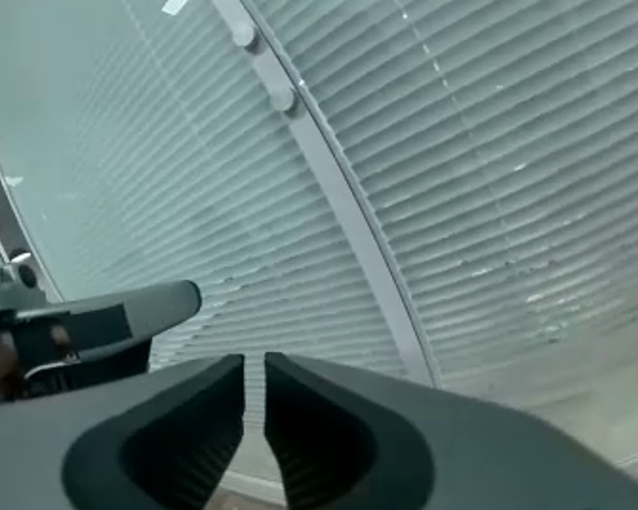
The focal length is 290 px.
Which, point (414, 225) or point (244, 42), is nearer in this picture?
point (244, 42)

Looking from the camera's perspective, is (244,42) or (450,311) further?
(450,311)

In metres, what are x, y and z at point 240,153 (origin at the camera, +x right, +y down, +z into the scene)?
(-0.111, -0.150, 0.394)

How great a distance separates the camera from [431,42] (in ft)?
0.897

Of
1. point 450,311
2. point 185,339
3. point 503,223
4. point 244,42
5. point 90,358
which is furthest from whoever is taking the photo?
point 185,339

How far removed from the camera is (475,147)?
312 mm

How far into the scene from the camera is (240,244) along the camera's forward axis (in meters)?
0.465

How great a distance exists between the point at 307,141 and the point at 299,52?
11.7 cm

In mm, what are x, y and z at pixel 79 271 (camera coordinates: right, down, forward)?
(-716, 70, 681)

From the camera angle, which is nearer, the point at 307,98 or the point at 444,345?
the point at 307,98

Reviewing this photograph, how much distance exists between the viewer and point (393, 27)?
275 mm

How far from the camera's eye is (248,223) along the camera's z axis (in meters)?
0.444

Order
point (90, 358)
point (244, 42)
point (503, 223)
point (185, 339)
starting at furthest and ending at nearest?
1. point (185, 339)
2. point (503, 223)
3. point (244, 42)
4. point (90, 358)

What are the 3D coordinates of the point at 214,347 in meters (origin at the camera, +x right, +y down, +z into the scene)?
(-0.223, 0.210, 0.599)

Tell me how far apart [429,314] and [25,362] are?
0.441 meters

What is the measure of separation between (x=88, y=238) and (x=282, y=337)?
0.568 metres

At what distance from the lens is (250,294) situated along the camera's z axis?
504 mm

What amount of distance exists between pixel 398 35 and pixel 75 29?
643 millimetres

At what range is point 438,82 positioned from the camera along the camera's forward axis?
292 millimetres

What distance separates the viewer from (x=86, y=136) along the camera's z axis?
18.03 inches

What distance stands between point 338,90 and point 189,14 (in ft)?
0.864

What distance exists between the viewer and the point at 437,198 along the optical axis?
35.0 cm

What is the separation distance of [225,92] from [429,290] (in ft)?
1.310
